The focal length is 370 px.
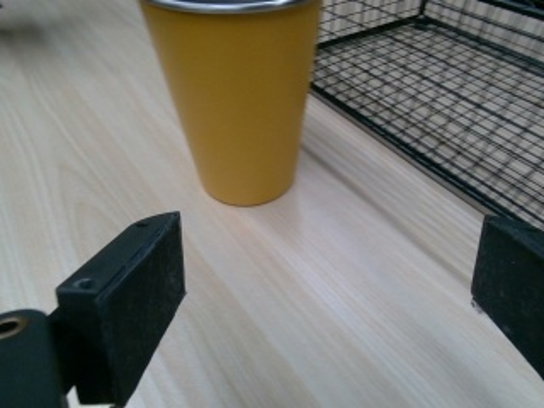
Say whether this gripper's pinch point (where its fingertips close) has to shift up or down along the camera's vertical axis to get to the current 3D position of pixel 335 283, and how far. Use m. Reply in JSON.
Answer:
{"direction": "down", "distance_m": 0.033}

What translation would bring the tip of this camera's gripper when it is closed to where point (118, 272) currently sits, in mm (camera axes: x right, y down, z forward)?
(-42, 6, -45)

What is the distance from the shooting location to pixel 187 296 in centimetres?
17.8

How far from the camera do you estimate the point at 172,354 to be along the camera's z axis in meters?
0.16

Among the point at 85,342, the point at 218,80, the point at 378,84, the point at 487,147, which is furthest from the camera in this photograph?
the point at 378,84

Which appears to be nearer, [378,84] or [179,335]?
[179,335]

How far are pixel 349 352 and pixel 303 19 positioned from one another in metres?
0.14

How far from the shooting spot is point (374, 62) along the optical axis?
0.34m

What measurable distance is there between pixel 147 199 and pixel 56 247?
0.05 meters

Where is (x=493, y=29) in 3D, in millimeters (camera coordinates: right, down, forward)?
(241, -189, 385)

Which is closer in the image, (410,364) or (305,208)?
(410,364)

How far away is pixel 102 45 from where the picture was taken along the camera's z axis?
1.207 feet

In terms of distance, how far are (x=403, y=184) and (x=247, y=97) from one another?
0.12 meters

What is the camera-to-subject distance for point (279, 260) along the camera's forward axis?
19.1cm

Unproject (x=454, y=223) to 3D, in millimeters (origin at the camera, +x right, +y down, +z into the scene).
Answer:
(105, 11, 207)

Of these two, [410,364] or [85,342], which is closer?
[85,342]

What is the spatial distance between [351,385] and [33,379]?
130mm

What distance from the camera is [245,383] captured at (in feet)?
0.49

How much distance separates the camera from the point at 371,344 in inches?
6.31

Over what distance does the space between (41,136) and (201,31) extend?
0.614ft

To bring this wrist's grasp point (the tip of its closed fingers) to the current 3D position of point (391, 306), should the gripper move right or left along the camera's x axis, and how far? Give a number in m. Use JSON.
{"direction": "right", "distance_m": 0.042}

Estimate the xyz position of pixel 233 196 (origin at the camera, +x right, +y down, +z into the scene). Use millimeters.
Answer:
(-21, -4, 211)

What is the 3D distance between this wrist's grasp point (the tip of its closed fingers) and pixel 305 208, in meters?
0.10

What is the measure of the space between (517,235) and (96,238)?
194 millimetres

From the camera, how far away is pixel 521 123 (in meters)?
0.27

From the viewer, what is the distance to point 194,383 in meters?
0.15

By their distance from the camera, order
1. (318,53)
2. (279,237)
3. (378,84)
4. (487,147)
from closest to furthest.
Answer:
(279,237) → (487,147) → (378,84) → (318,53)
